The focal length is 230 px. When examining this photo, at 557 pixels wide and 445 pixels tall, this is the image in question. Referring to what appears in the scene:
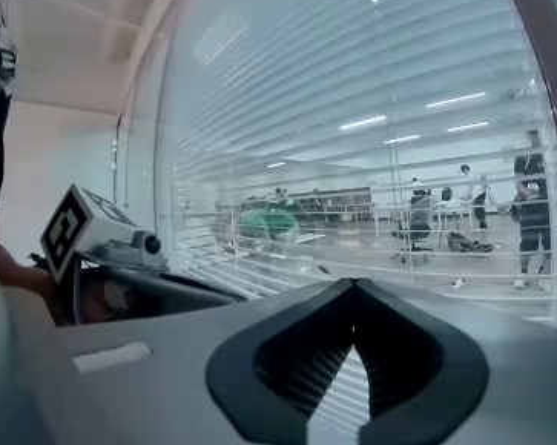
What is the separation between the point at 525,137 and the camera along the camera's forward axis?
11.8cm

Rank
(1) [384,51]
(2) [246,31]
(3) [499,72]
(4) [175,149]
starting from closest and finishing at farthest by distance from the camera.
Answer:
(3) [499,72] < (1) [384,51] < (2) [246,31] < (4) [175,149]

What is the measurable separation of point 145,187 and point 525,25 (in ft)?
4.168

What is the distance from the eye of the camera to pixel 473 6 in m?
0.117

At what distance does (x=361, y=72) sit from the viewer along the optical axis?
243mm

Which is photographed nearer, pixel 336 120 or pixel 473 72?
pixel 473 72

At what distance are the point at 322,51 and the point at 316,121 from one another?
11.3 centimetres

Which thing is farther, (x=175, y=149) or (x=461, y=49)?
(x=175, y=149)

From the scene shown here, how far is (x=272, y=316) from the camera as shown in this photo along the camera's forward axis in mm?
85

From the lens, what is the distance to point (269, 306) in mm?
94

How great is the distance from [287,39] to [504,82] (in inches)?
14.01

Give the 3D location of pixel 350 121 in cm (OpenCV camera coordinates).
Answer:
(8.7, -12.7, 26.7)

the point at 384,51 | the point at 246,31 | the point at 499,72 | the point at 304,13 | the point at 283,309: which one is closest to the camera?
the point at 283,309

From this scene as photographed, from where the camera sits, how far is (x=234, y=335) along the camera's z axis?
0.075 meters

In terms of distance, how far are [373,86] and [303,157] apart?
14.4 centimetres

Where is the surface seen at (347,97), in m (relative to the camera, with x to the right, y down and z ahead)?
(0.083, -0.162, 0.265)

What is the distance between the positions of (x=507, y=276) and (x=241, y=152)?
45.6cm

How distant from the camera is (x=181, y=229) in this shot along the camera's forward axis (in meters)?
0.722

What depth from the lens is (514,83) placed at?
0.370 ft

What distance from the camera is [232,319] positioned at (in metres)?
0.084

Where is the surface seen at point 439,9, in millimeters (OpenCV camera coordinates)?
(164, -238, 147)

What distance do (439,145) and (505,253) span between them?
13.0cm

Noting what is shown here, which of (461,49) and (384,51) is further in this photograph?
(384,51)
